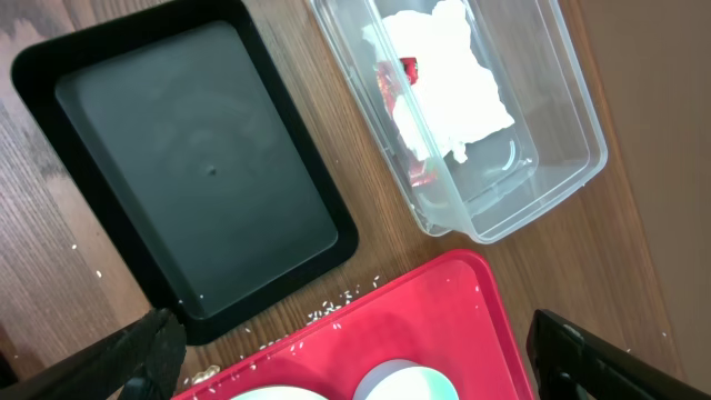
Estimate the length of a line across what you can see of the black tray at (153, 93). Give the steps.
Real span ≈ 20.3 cm
Edges: (93, 210), (288, 94)
Apparent span = sqrt((288 - 93)^2 + (210 - 94)^2) = 227 px
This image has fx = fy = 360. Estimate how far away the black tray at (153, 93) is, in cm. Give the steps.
Depth = focal length * real span / apparent span = 360 * 20.3 / 227 = 32.2 cm
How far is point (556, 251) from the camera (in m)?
0.48
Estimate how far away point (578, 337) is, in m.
0.07
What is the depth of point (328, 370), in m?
0.38
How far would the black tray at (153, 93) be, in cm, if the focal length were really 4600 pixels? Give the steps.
Depth = focal length * real span / apparent span = 4600 * 20.3 / 227 = 411.4 cm
